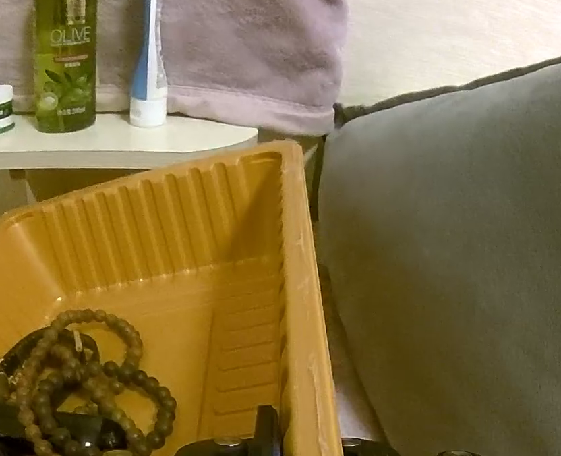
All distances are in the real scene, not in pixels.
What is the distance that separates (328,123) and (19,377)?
0.979ft

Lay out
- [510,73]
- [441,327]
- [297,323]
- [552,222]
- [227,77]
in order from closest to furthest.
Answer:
1. [297,323]
2. [552,222]
3. [441,327]
4. [510,73]
5. [227,77]

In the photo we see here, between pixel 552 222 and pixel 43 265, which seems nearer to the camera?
pixel 552 222

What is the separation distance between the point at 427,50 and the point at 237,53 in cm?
18.1

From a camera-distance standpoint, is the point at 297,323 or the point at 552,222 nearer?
the point at 297,323

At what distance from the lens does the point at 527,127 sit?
0.204 meters

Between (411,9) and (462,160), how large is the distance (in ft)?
0.811

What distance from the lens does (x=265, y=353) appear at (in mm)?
241

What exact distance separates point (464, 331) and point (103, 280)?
23.4 cm

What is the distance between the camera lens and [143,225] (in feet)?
1.042

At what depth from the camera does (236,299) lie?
0.946 feet

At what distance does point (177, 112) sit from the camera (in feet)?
1.289

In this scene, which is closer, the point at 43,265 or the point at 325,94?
the point at 43,265

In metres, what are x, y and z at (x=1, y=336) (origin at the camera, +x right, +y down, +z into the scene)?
(-0.167, 0.060, 0.263)

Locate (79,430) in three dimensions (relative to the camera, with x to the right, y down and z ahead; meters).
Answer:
(-0.085, 0.083, 0.187)

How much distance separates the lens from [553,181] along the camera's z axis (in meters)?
0.184

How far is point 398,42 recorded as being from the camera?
0.430 m

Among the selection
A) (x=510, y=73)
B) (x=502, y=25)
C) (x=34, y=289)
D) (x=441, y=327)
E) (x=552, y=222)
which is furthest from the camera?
(x=502, y=25)

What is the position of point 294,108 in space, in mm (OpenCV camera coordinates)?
(11, -96, 397)

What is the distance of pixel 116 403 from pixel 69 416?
3.2 centimetres

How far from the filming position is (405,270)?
0.248m

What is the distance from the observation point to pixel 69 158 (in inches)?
12.51

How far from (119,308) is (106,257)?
0.126 ft
